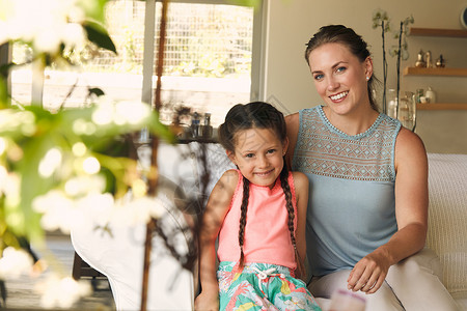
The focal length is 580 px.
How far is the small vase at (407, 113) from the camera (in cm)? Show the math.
Edge pixels: (407, 91), (407, 128)
Real size ≈ 21.5 cm
Size in pixels = 128 − 91 = 37 px
Depth = focal length × real size ÷ size in pixels = 580 × 21.5 ÷ 37 = 337.0 cm
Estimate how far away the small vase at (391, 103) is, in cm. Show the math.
Edge pixels: (392, 88), (392, 117)
Real size ≈ 18.6 cm
Size in pixels = 117 − 88 = 29 px
Depth = focal length × real size ÷ size in pixels = 580 × 18.6 ÷ 29 = 372.0 cm
